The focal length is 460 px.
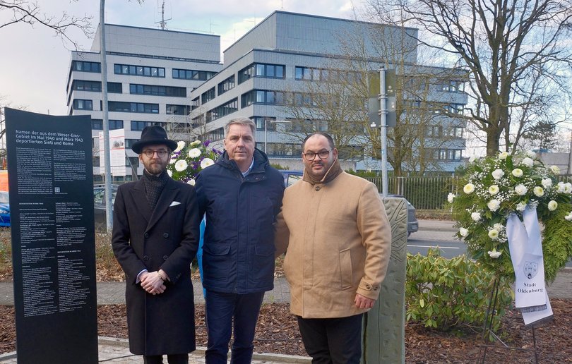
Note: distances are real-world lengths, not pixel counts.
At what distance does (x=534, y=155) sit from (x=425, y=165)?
21.9 metres

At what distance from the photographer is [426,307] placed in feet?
15.3

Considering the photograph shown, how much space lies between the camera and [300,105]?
27.4 meters

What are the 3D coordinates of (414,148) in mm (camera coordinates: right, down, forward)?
(6850, -1783, 24594)

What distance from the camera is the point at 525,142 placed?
2388 cm

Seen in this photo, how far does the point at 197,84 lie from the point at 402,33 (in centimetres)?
5312

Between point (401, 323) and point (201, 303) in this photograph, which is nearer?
point (401, 323)

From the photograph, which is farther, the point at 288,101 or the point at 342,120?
the point at 288,101

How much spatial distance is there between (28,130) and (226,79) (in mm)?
51984

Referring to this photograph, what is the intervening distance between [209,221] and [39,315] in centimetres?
164

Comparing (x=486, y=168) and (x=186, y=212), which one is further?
(x=486, y=168)

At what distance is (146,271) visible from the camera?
3.25m

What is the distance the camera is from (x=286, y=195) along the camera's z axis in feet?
11.0

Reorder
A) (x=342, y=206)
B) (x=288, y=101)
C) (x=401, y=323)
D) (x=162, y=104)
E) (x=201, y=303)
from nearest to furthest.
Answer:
(x=342, y=206) → (x=401, y=323) → (x=201, y=303) → (x=288, y=101) → (x=162, y=104)

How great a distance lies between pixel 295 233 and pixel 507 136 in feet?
60.9

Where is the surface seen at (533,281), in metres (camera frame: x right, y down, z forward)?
(2.05, 0.83, 3.84)

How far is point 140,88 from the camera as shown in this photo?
2672 inches

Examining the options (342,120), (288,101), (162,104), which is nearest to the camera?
(342,120)

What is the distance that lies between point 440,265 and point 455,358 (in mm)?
879

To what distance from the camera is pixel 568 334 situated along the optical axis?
194 inches

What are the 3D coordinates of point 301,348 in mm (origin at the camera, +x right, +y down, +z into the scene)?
(160, 1683, 4664)

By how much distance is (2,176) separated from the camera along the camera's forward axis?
2005cm

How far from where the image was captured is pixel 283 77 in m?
46.7
